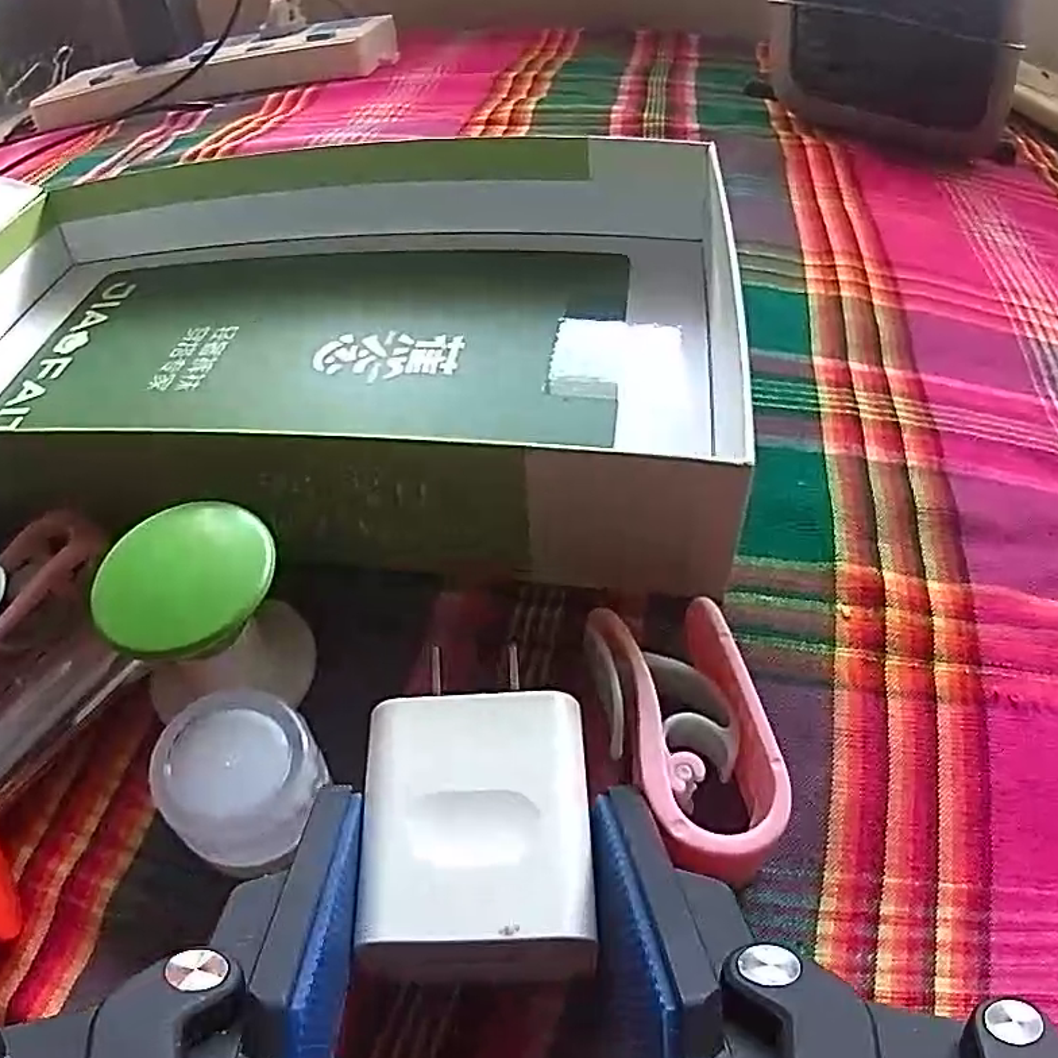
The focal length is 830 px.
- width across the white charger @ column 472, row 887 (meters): 0.03
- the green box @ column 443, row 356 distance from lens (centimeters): 21
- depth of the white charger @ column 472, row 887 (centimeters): 10
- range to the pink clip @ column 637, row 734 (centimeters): 13
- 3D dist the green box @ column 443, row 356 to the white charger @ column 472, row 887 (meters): 0.15
